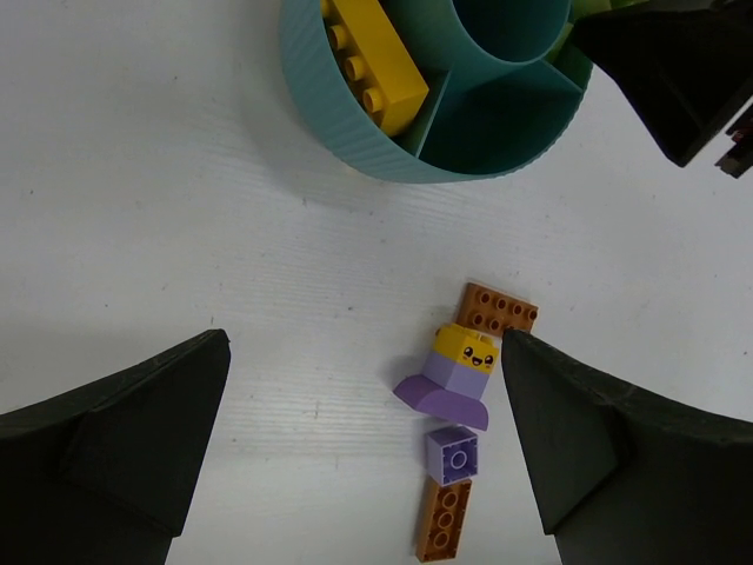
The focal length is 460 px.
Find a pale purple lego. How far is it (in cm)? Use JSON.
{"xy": [451, 446], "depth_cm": 33.0}
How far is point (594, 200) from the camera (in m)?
0.376
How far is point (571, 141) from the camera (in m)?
0.357
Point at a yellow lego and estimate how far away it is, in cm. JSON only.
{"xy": [385, 81], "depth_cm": 18.4}
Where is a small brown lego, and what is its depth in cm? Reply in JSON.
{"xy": [442, 512], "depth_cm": 34.3}
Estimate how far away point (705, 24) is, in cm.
15.6
